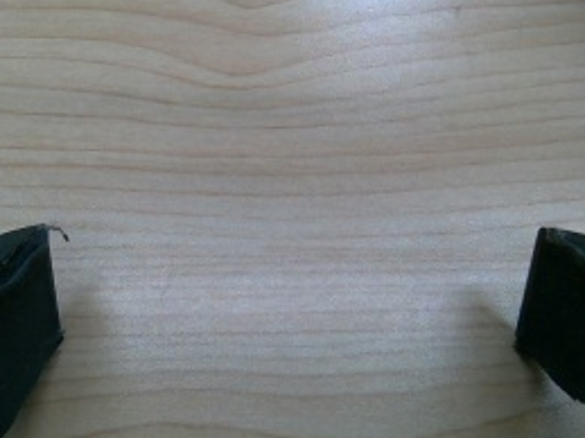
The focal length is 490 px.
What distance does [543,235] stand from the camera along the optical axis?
0.088 meters

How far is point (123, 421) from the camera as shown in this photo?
0.284 feet

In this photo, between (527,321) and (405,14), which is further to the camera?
(405,14)

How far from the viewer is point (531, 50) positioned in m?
0.138

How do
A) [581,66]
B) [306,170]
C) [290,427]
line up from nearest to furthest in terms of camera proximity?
1. [290,427]
2. [306,170]
3. [581,66]

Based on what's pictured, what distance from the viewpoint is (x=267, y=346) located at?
96mm

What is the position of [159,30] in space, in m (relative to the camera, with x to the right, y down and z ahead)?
(-0.036, -0.051, 0.132)

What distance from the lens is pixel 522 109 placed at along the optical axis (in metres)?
0.129

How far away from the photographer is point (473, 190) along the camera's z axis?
0.116 meters

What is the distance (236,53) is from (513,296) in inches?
3.47

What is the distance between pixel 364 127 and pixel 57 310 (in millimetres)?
81

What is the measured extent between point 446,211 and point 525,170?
2.3cm

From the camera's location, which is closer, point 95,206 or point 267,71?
point 95,206

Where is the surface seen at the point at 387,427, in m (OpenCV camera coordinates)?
(0.017, 0.039, 0.091)

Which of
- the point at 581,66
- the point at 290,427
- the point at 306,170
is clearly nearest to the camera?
the point at 290,427

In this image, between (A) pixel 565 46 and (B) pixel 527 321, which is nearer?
(B) pixel 527 321

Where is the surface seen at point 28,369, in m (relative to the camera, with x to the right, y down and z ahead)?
(-0.042, 0.024, 0.072)

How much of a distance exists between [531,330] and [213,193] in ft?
0.222

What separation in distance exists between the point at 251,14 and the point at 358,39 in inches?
1.17

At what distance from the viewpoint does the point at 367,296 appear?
0.336 ft

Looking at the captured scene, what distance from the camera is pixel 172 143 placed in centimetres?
11.6

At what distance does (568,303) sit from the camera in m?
0.081

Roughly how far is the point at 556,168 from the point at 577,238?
42 millimetres
